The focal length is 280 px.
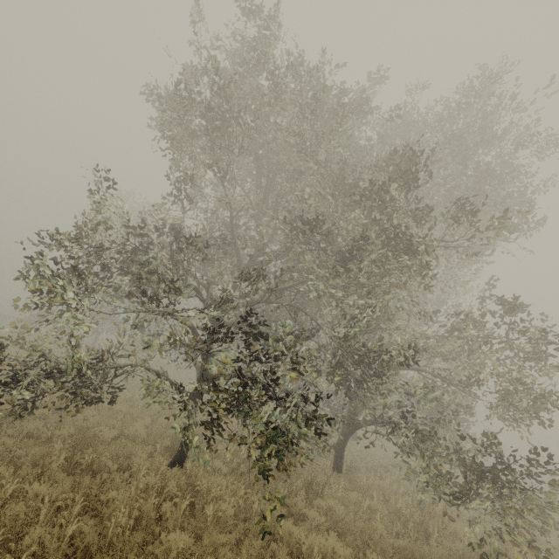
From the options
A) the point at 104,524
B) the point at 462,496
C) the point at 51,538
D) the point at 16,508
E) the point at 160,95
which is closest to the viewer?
the point at 51,538

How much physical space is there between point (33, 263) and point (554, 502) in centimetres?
1322

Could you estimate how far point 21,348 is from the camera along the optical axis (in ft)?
22.5

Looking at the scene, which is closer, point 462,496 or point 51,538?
point 51,538

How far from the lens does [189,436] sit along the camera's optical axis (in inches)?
219

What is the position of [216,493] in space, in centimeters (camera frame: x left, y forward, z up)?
(155, 686, -527)

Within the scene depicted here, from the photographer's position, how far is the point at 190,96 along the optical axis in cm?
744

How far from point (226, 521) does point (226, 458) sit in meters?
2.71

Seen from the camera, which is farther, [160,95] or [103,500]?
[160,95]

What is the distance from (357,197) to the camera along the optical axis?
686cm

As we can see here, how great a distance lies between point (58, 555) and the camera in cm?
391

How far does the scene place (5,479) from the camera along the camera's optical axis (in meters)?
5.45

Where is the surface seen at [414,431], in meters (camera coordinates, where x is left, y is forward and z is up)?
(-3.75, 7.76, -4.21)

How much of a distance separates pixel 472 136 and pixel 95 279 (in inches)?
549

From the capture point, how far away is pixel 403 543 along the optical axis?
7.07 m

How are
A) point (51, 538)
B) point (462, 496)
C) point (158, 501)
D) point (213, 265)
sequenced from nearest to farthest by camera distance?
point (51, 538) < point (158, 501) < point (462, 496) < point (213, 265)

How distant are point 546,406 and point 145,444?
1237 centimetres

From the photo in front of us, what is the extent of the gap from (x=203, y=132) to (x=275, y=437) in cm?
839

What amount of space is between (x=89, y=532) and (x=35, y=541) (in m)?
0.83

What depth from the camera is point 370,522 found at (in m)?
7.39

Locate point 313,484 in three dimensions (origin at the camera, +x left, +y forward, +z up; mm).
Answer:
(-1081, 8984, -6584)

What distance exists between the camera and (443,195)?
40.0 ft
